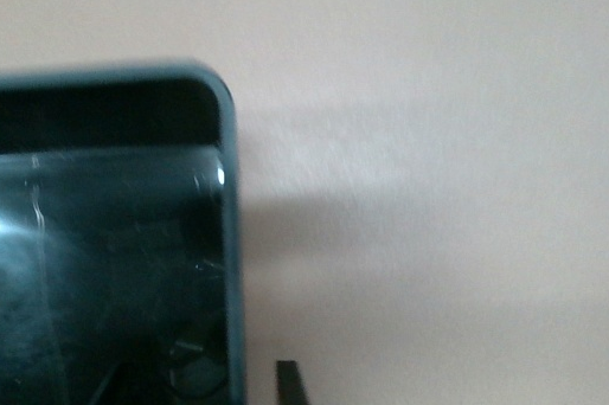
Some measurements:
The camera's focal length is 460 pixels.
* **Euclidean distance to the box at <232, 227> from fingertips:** 6.5 centimeters.
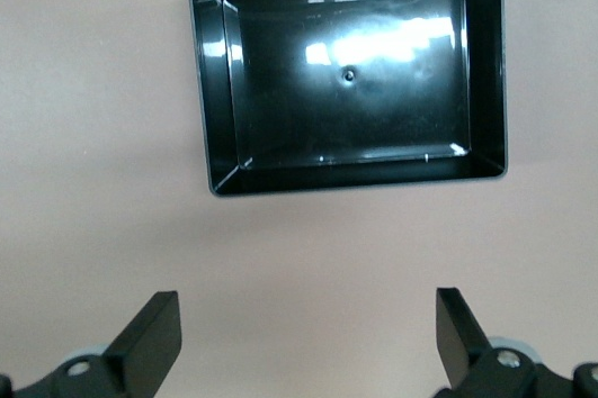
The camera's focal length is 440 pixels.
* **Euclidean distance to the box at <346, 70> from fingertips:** 41.0 centimeters.
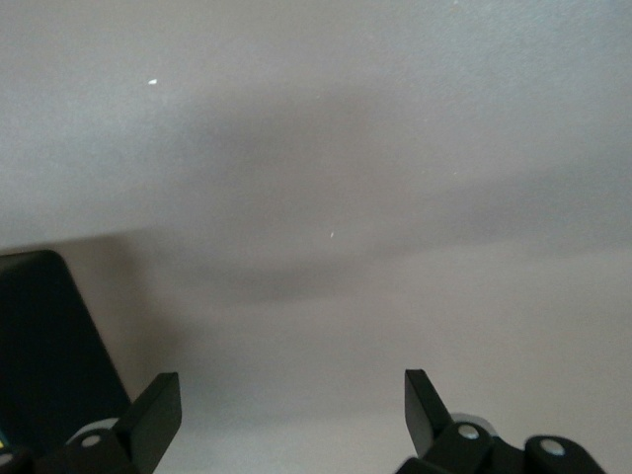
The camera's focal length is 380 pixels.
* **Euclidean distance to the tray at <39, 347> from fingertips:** 21.0 centimeters.
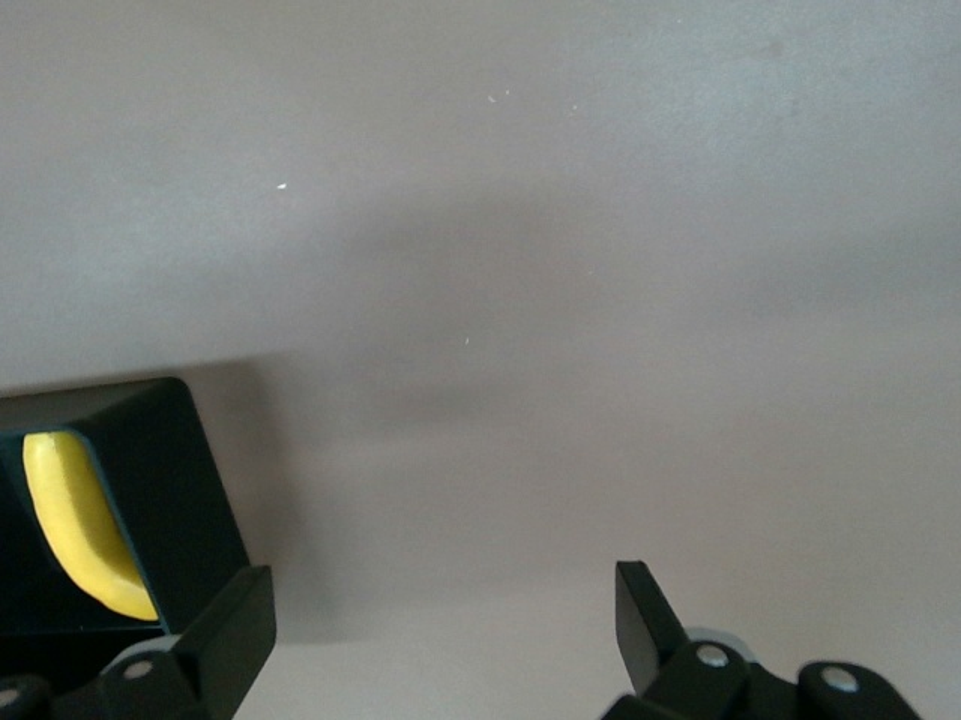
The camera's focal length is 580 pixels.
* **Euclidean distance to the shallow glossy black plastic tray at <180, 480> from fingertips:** 30.3 centimeters.
